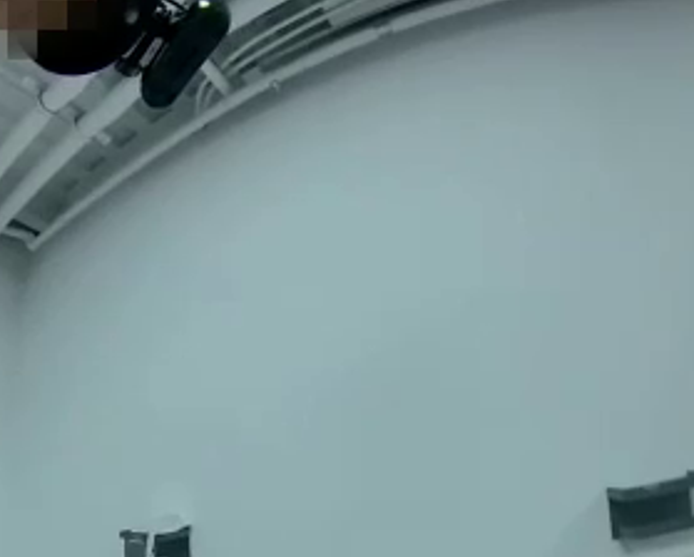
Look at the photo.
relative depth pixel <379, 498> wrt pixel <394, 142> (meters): -0.42
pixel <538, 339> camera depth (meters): 0.75
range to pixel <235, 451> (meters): 0.82
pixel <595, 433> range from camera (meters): 0.63
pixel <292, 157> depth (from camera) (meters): 1.21
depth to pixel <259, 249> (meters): 1.08
